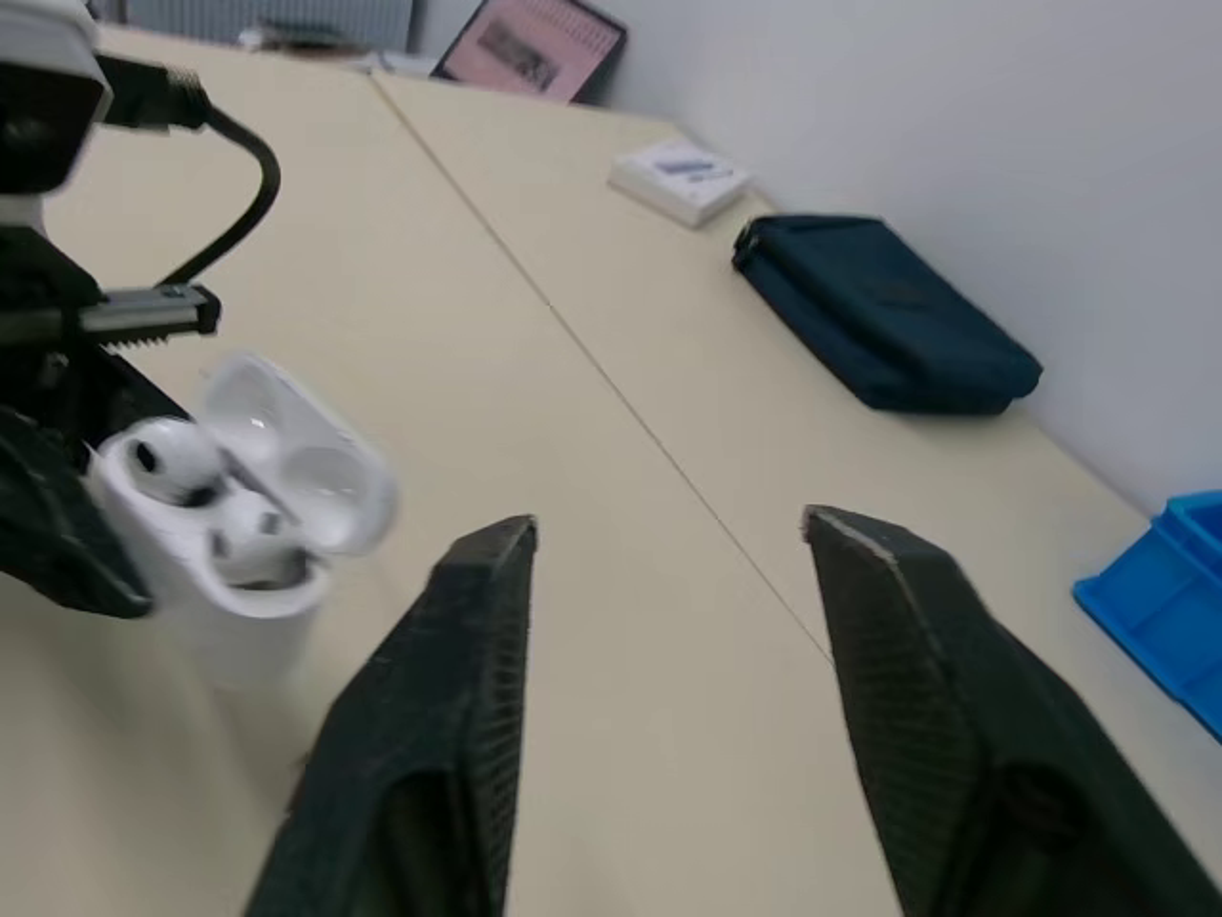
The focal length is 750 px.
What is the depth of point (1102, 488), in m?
0.613
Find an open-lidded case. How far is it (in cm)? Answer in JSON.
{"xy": [287, 449], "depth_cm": 13.5}
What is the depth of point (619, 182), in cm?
70.3
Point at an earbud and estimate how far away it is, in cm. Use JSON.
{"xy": [176, 467], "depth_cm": 13.2}
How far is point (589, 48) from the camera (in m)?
0.973
